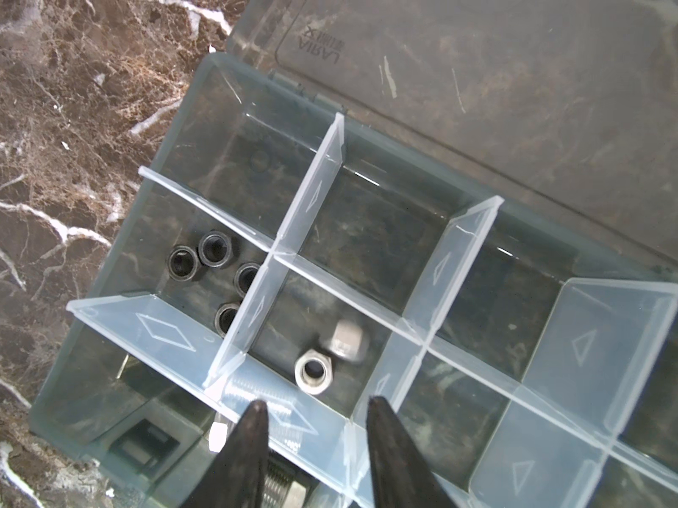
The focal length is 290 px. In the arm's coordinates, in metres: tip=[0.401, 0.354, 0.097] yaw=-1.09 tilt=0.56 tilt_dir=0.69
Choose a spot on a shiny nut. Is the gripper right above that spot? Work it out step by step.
Shiny nut: pixel (314, 364)
Going straight down, the gripper lands at: (332, 351)
Gap right in the picture ≈ -0.011 m
Gap up in the picture ≈ -0.006 m
Picture right, in the arm's axes = (cos(yaw), sin(yaw)) = (cos(-1.09), sin(-1.09)) = (0.462, -0.887)
Picture up, in the arm's axes = (-sin(yaw), cos(yaw)) = (0.887, 0.462)
Move = gap right × picture right + gap up × picture up = -0.011 × (0.462, -0.887) + (-0.006) × (0.887, 0.462) = (-0.010, 0.007) m
Goal = tip + move = (0.401, 0.354) + (-0.010, 0.007) = (0.391, 0.361) m
Length of the move = √((-0.010)² + 0.007²) = 0.012 m
Lined up (within 0.02 m)? 0.012 < 0.02, so yes
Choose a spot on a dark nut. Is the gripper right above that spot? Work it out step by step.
Dark nut: pixel (218, 255)
Going straight down, the gripper lands at: (332, 351)
Gap right in the picture ≈ -0.071 m
Gap up in the picture ≈ 0.055 m
Picture right, in the arm's axes = (cos(yaw), sin(yaw)) = (cos(-1.09), sin(-1.09)) = (0.462, -0.887)
Picture up, in the arm's axes = (-sin(yaw), cos(yaw)) = (0.887, 0.462)
Move = gap right × picture right + gap up × picture up = -0.071 × (0.462, -0.887) + 0.055 × (0.887, 0.462) = (0.016, 0.088) m
Goal = tip + move = (0.401, 0.354) + (0.016, 0.088) = (0.417, 0.442) m
Length of the move = √(0.016² + 0.088²) = 0.089 m
Lined up (within 0.02 m)? 0.089 ≥ 0.02, so no
